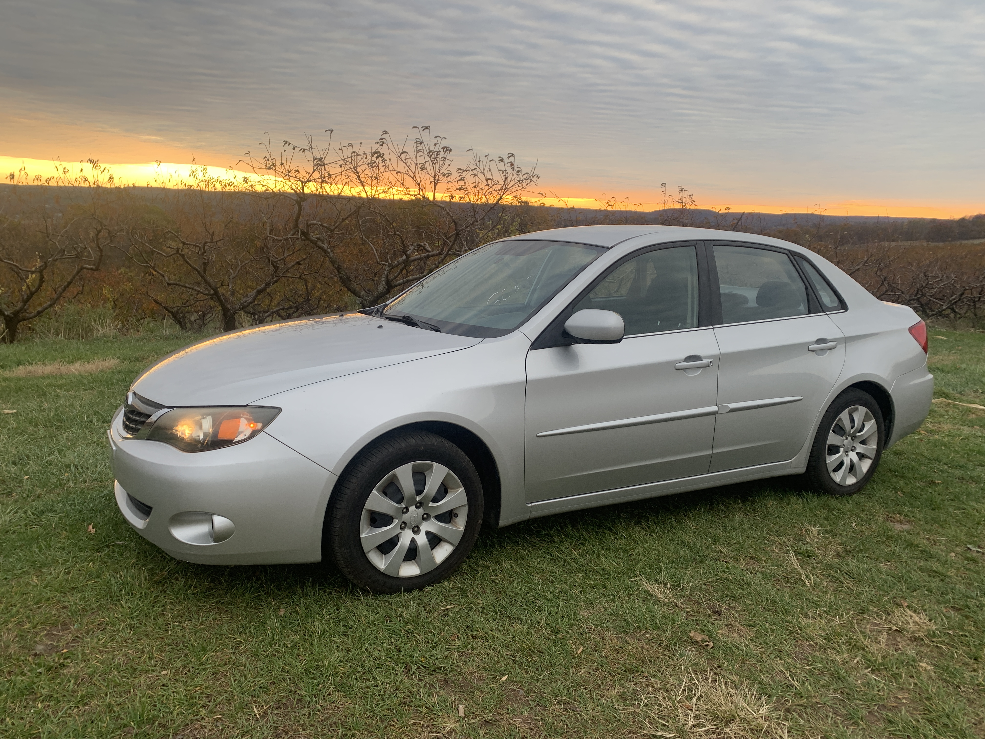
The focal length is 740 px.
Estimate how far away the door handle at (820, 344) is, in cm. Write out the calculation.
Opposite edges: (808, 346), (837, 343)
Actual size ~ 14.9 cm
Apparent size = sqrt((837 - 808)**2 + (346 - 343)**2) = 29 px
Depth = focal length * actual size / apparent size = 740 * 14.9 / 29 = 380.2 cm
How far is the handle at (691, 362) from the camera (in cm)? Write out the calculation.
Opposite edges: (674, 364), (712, 361)
Actual size ~ 17.4 cm
Apparent size = sqrt((712 - 674)**2 + (364 - 361)**2) = 38 px
Depth = focal length * actual size / apparent size = 740 * 17.4 / 38 = 338.8 cm
